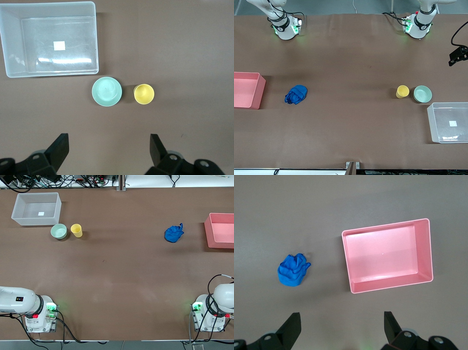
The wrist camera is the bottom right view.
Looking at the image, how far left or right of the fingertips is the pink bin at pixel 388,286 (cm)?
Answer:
right by 15.8 cm
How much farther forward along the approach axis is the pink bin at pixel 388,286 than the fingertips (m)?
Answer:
0.388 m
